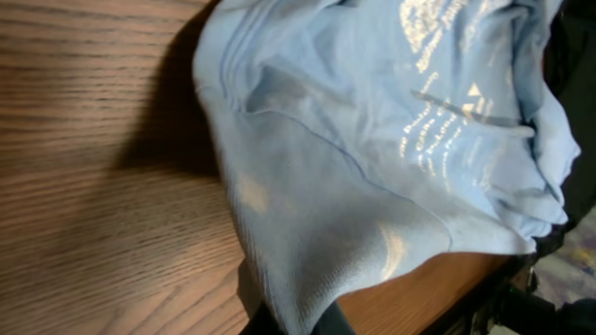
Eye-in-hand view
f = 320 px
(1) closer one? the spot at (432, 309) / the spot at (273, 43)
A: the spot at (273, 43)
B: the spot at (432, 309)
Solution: A: the spot at (273, 43)
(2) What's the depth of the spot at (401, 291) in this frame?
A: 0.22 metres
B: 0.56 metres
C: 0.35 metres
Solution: C: 0.35 metres
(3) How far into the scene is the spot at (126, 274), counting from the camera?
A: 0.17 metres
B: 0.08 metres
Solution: A: 0.17 metres
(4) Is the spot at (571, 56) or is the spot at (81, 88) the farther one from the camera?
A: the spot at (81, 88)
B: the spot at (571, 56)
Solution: B: the spot at (571, 56)
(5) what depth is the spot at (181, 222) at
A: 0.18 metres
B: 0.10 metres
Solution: A: 0.18 metres
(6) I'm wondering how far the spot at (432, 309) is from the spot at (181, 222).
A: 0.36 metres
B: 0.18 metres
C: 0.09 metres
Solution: A: 0.36 metres
